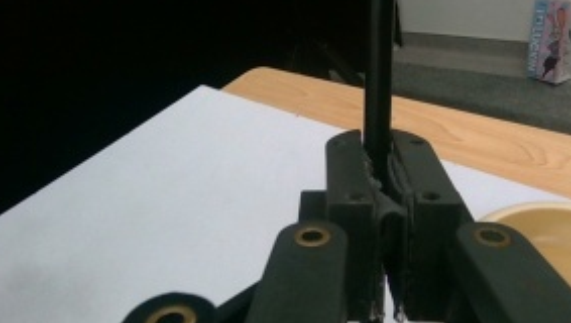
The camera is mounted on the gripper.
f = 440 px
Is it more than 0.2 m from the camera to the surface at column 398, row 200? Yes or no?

no

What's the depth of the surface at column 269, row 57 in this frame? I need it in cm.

142.6 cm

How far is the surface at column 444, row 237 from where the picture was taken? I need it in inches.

3.0 in

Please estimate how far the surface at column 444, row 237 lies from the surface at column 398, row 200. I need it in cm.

1.4 cm

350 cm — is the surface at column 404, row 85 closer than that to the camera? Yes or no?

yes

